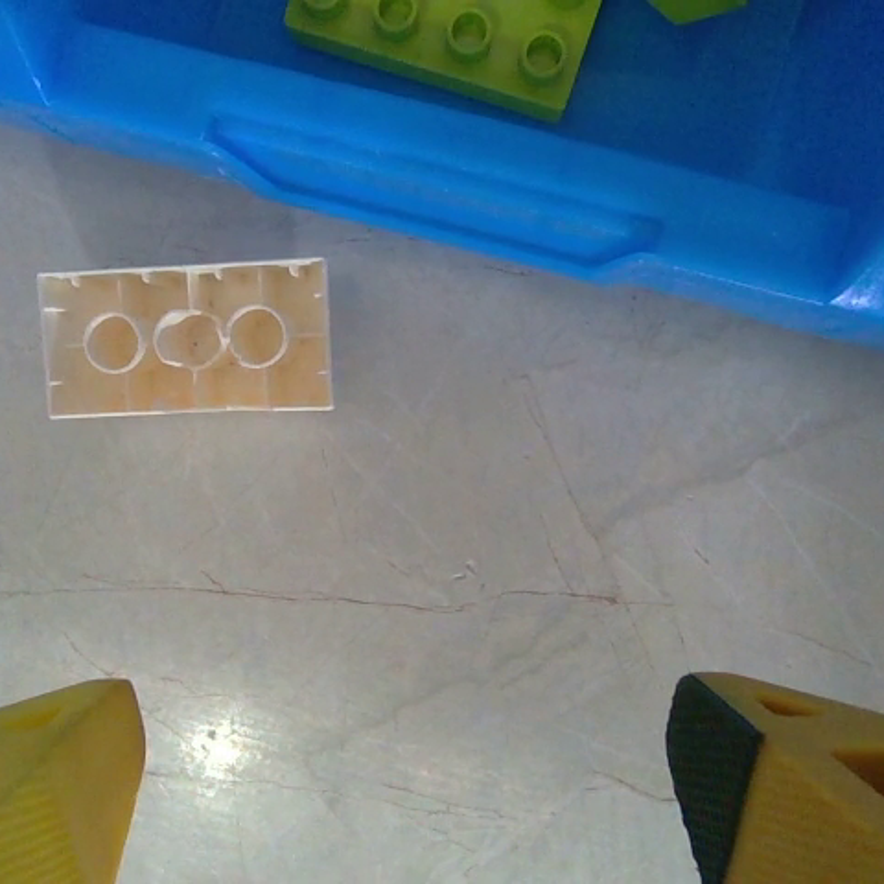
**If the arm is centered on the lime green lego located at (442, 28) and needs to be centered on the beige lego located at (183, 341), does it move right or left in the camera view? Answer in JSON.**
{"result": "left"}

**Which would be the incorrect pick if the instruction was 'take the one on the left in this view', the lime green lego located at (442, 28) or the beige lego located at (183, 341)? Answer in JSON.**
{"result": "the lime green lego"}

**If objects in the photo were listed from top to bottom, which of the beige lego located at (183, 341) or the lime green lego located at (442, 28) would come later? Answer in JSON.**
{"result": "the beige lego"}

